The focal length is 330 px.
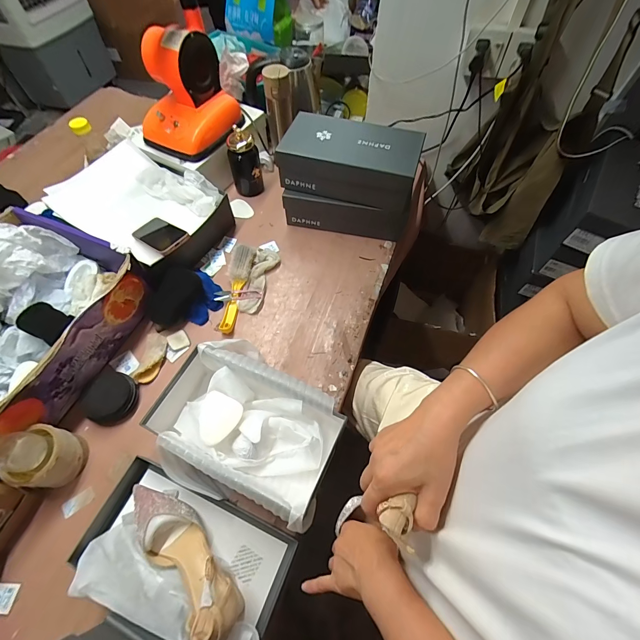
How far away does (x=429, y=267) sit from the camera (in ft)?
4.11

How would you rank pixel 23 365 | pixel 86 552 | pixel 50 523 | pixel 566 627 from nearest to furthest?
pixel 566 627
pixel 86 552
pixel 50 523
pixel 23 365

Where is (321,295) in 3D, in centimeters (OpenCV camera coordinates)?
(0.4, -5.6, 74.5)

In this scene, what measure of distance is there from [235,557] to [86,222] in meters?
0.74

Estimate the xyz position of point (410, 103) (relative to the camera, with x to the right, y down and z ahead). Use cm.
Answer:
(23.5, -56.3, 85.5)

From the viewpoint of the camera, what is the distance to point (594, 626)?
6.51 inches

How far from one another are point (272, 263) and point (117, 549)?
0.58m

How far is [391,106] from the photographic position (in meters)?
0.88

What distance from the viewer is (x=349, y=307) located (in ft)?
2.36

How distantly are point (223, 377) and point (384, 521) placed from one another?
13.80 inches

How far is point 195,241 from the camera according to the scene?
2.567ft

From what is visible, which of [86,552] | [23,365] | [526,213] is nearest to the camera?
[86,552]

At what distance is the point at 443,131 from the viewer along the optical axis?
898 mm

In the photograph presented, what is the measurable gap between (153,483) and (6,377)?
33.5 cm

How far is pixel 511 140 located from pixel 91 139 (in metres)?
1.01

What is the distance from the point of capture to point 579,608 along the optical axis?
6.88 inches

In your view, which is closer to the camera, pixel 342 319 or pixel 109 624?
pixel 109 624

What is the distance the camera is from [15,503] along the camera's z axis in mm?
504

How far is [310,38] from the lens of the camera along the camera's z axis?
1111mm

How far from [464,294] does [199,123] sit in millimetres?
1096

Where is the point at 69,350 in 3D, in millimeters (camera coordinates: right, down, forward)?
(-427, 52, 559)

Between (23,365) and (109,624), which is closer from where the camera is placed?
(109,624)

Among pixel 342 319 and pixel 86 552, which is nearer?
pixel 86 552
